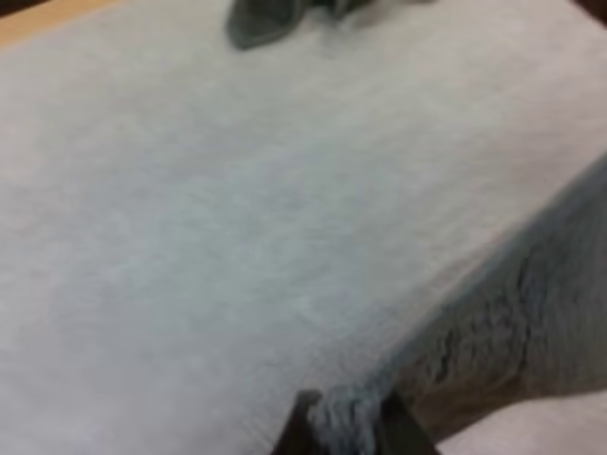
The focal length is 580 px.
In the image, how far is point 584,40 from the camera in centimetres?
59.3

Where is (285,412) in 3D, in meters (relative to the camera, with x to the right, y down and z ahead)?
(-0.021, 0.123, 0.406)

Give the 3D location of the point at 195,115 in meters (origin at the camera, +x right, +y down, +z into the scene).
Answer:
(-0.107, -0.110, 0.518)

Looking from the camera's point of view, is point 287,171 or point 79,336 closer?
point 79,336

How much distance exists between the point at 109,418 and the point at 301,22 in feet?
1.32

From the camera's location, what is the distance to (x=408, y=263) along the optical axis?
18.30 inches

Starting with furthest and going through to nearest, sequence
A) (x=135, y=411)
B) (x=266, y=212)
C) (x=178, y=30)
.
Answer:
1. (x=178, y=30)
2. (x=266, y=212)
3. (x=135, y=411)

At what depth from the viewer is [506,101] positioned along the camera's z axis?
54.9 cm

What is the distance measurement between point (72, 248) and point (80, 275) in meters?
0.02

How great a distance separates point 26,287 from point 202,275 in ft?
0.42

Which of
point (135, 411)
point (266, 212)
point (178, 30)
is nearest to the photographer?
point (135, 411)

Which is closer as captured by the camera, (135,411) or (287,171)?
(135,411)

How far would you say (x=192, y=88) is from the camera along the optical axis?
0.53 metres

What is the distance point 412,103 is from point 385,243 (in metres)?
0.15

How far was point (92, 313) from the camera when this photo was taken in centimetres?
42.8

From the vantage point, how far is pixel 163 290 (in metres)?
0.44

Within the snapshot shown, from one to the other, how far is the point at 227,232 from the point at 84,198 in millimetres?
119

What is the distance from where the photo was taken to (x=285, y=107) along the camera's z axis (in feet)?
1.74

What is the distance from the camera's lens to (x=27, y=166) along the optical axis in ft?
1.58

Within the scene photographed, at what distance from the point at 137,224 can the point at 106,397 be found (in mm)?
137

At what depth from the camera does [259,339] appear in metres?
0.43

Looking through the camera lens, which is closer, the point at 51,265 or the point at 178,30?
the point at 51,265

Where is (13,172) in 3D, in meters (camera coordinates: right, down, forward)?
(-0.248, -0.053, 0.479)
